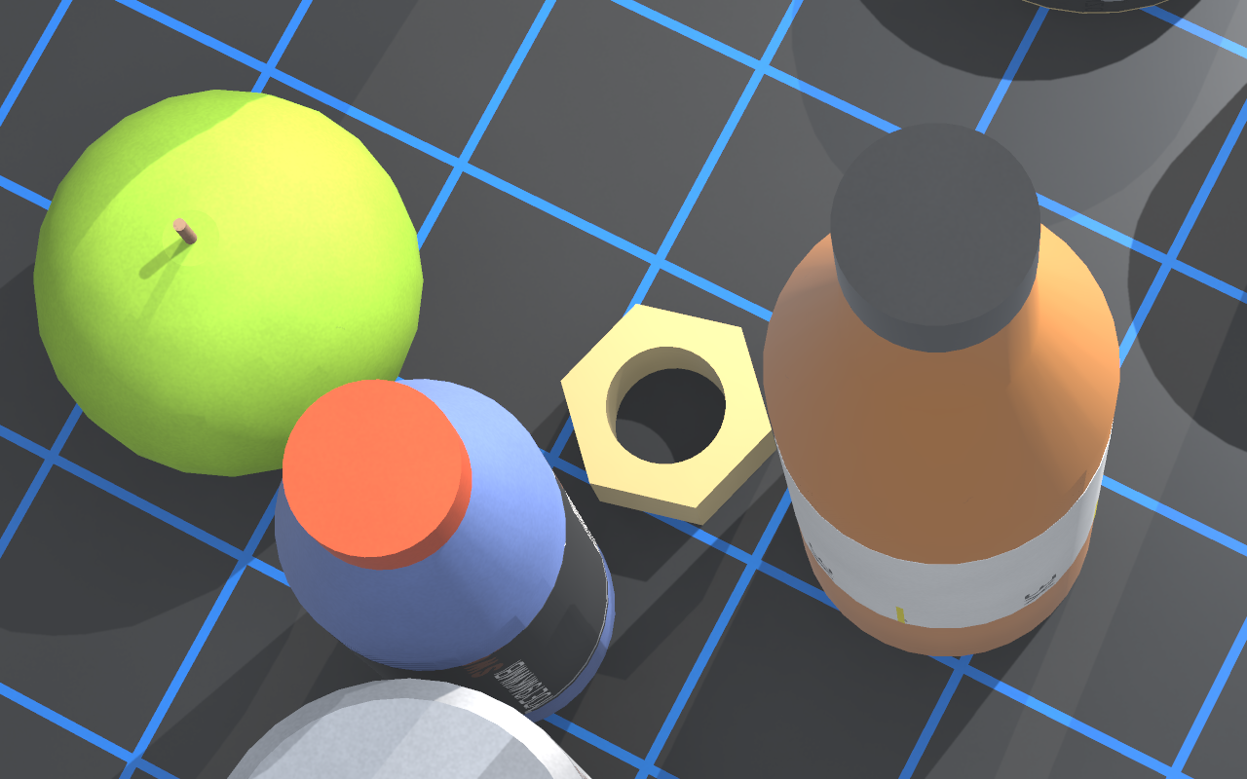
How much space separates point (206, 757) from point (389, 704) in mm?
124

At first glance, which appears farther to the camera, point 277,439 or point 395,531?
point 277,439

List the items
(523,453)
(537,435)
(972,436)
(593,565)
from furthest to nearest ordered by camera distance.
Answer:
(537,435) > (593,565) > (523,453) > (972,436)

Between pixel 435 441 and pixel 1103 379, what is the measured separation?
11.1 cm

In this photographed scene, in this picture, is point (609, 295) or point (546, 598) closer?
point (546, 598)

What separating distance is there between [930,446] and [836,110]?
19.9cm

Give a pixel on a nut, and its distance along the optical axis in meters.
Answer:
(641, 356), 0.724 meters

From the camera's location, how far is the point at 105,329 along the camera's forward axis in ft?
2.247

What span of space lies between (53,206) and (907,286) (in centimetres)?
25.5

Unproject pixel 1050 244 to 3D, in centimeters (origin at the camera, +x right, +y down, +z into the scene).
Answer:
(7.1, -2.4, 58.3)

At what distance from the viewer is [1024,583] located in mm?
653

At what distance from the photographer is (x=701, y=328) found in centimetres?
72.0

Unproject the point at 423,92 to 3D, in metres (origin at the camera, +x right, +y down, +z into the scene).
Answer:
(-0.043, -0.064, 0.758)

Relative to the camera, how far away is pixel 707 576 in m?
0.730

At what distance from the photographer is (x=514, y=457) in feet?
2.030

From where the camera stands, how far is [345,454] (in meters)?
0.584

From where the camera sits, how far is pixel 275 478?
743 mm

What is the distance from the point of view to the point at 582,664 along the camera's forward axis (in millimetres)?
708
